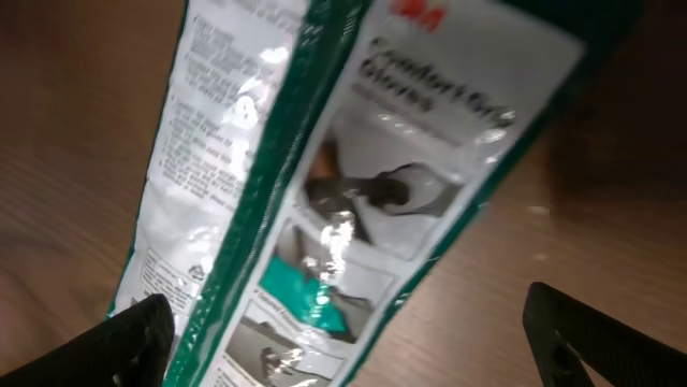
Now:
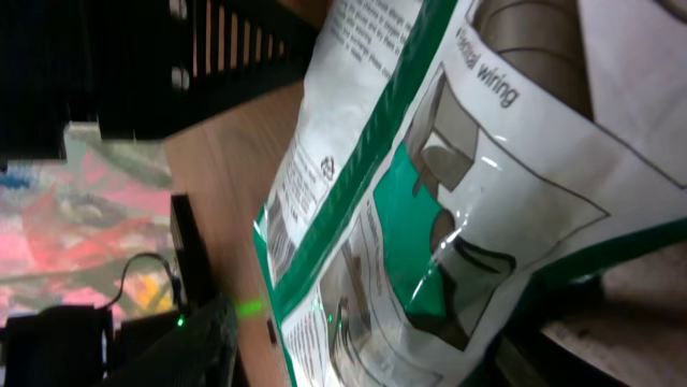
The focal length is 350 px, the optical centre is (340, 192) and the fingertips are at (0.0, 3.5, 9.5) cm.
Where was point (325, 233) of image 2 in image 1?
[210, 317]
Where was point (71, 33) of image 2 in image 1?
out of view
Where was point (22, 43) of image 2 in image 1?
out of view
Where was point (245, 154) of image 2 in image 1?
[52, 261]
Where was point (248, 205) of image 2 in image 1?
[75, 311]
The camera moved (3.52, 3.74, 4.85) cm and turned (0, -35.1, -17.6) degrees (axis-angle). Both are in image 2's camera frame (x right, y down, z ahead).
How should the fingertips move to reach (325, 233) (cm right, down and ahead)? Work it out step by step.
Match in image 1: (210, 317)
Lens distortion: small
With the camera's turn undone = (210, 317) rotated by (0, 35.1, 17.6) degrees = (398, 299)
Disparity in x = 398 − 325 = 73 px
Pixels from centre = 398 − 340 = 58 px
Depth = (focal length × move right − pixels from centre × move ahead) ÷ disparity = (350 × 3.52 − 58 × 4.85) ÷ 73 = (1232 − 281.3) ÷ 73 = 950.7 ÷ 73 = 13.0 cm
Right of the camera = (x − centre x) × depth ÷ focal length = (325 − 340) × 13.0 ÷ 350 = -0.6 cm
Down from the camera = (y − centre y) × depth ÷ focal length = (233 − 192) × 13.0 ÷ 350 = 1.5 cm
From the fingertips = (right, down, depth) − fingertips = (-0.6, 1.5, 13.0) − (0.0, 3.5, 9.5) = (-0.6, -2.0, 3.5) cm
Would closing now pinch that exact spot? no
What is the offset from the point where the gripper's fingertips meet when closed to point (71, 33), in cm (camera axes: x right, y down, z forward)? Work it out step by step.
Match in image 1: out of view, so can't triangulate
Depth ≈ 8.3 cm
Right of the camera = (x − centre x) × depth ÷ focal length = (71 − 340) × 8.3 ÷ 350 = -6.4 cm
Down from the camera = (y − centre y) × depth ÷ focal length = (33 − 192) × 8.3 ÷ 350 = -3.8 cm
From the fingertips = (right, down, depth) − fingertips = (-6.4, -3.8, 8.3) − (0.0, 3.5, 9.5) = (-6.4, -7.3, -1.2) cm
Would closing now pinch that exact spot? no
